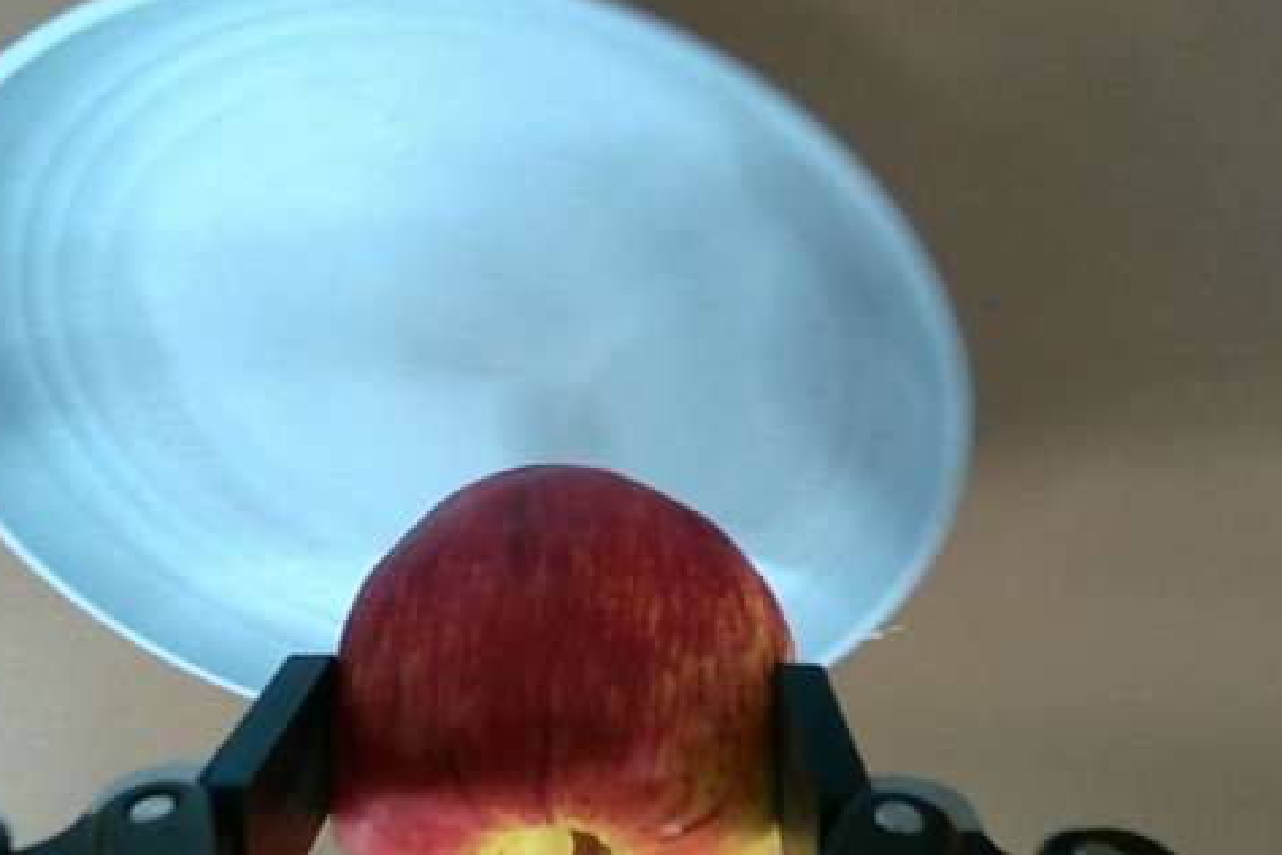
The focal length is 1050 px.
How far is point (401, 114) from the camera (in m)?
0.18
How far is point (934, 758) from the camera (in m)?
0.30
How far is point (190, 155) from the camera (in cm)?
18.6
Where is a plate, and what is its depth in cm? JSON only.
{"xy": [290, 244], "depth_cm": 19.8}
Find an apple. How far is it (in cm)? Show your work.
Pixel: (566, 648)
Edges: (338, 695), (773, 724)
Size in the image = √((773 - 338)² + (724 - 695)²) = 436 px
Real size ≈ 6.0 cm
Depth = focal length · real size / size in the image = 1050 · 6.0 / 436 = 14.4 cm
